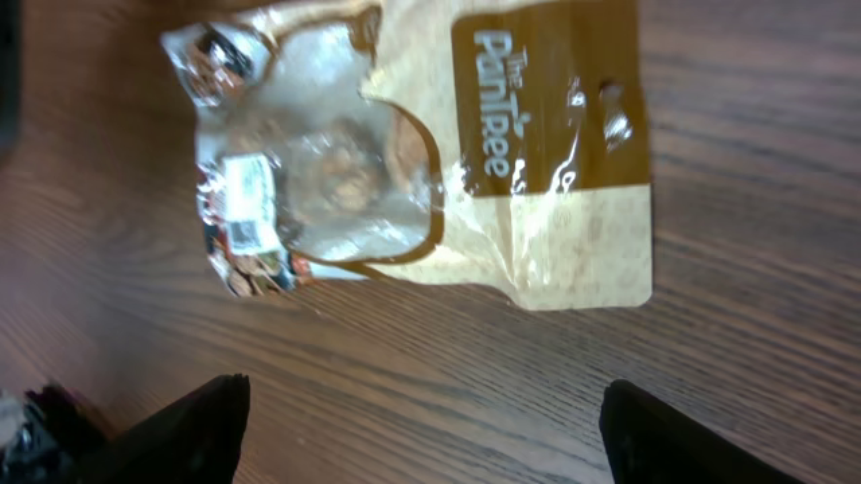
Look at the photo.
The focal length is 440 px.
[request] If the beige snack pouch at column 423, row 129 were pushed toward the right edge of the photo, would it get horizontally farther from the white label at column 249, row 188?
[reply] yes
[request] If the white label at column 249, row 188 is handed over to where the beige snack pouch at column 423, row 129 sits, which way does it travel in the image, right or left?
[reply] right
